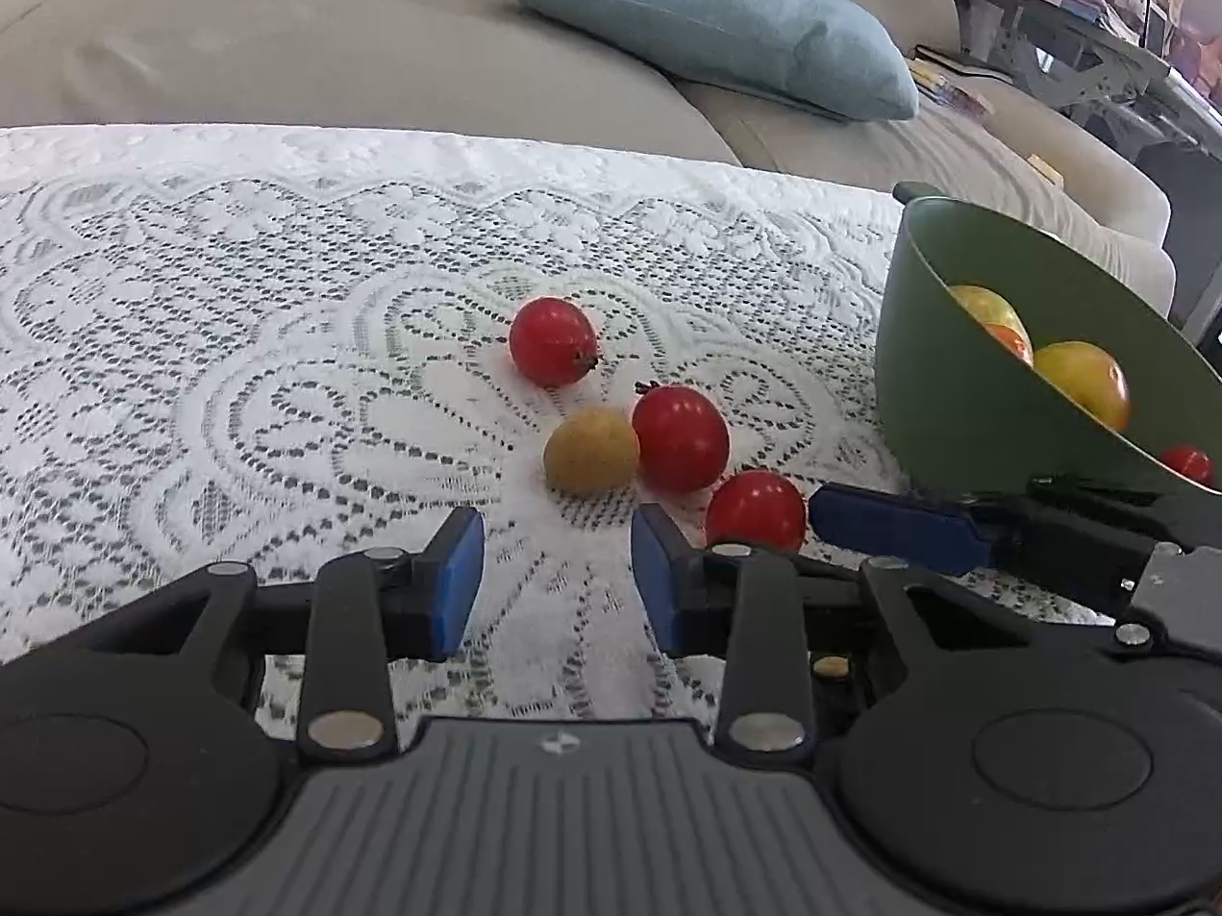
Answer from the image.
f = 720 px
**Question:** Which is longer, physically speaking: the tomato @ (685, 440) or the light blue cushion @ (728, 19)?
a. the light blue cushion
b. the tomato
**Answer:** a.

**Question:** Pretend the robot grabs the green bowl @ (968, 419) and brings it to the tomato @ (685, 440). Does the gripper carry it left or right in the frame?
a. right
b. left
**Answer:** b.

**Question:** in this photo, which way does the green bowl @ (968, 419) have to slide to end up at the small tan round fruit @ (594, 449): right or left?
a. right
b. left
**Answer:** b.

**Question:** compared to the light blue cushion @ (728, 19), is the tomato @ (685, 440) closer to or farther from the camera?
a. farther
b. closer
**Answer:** b.

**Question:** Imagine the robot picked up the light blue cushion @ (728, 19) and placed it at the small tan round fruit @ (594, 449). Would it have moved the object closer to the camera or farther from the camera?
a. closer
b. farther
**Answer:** a.

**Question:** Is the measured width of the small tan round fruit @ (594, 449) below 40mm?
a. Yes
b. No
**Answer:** a.

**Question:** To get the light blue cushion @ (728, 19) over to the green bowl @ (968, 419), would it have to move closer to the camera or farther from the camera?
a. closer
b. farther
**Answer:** a.

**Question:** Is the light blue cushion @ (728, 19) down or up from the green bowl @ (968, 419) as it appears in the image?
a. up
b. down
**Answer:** a.

